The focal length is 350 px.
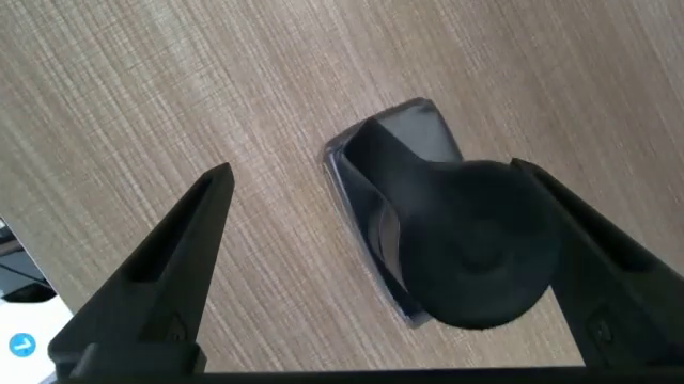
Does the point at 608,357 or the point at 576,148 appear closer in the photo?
the point at 608,357

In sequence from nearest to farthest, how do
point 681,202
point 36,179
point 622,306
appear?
1. point 622,306
2. point 36,179
3. point 681,202

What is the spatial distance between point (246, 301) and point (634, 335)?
0.159m

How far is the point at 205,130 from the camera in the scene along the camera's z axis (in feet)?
0.567

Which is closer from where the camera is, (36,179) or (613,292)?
(613,292)

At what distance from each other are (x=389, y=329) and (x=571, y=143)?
14.6 cm

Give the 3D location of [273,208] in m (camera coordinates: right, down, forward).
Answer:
(-0.035, 0.009, 0.180)

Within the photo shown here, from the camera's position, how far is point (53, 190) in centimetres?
16.7

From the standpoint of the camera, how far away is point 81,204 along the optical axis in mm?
169

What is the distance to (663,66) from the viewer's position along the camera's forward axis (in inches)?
7.93

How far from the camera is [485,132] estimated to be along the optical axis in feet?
0.624

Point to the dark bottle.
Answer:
[460,245]

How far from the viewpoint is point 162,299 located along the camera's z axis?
72 millimetres

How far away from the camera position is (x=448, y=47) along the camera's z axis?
0.607 ft

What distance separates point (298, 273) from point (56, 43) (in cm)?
16.0

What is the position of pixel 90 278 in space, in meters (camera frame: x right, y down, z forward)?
(-0.125, 0.044, 0.173)

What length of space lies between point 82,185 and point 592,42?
0.281m

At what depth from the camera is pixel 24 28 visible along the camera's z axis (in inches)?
6.30
